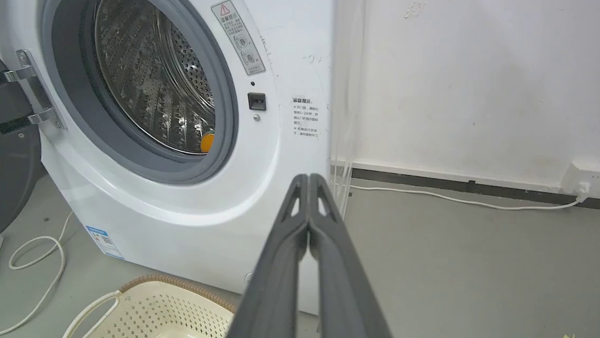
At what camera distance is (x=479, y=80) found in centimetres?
68.2

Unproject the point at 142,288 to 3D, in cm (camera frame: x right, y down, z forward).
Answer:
(-30.4, 23.0, 49.4)

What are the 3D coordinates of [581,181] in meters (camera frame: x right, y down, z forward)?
(0.829, 0.037, 0.720)

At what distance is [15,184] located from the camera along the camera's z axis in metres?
0.438

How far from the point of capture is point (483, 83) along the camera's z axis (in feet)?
2.236

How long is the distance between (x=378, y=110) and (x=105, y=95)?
27.41 inches

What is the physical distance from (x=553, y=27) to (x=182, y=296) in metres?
1.014

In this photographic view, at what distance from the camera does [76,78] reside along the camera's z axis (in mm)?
435

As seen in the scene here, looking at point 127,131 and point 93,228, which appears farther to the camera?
point 93,228

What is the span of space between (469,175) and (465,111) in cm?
22.2

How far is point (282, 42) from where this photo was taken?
0.261m

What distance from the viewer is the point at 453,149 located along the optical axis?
802 mm

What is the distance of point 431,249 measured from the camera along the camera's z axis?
698 millimetres

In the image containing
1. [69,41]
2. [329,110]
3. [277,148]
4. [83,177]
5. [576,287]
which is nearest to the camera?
[329,110]

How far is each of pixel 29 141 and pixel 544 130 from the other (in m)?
1.190

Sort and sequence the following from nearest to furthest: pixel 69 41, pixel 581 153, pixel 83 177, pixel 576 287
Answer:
1. pixel 69 41
2. pixel 83 177
3. pixel 576 287
4. pixel 581 153

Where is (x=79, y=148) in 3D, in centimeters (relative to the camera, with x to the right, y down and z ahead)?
(-42.9, -4.0, 49.6)

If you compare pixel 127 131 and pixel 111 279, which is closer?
pixel 127 131

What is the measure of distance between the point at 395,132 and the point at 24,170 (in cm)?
89.0

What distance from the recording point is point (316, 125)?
0.300 m

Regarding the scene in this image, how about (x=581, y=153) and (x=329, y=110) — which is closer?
(x=329, y=110)

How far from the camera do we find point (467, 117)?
73.9 cm

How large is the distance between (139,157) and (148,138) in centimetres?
6.8
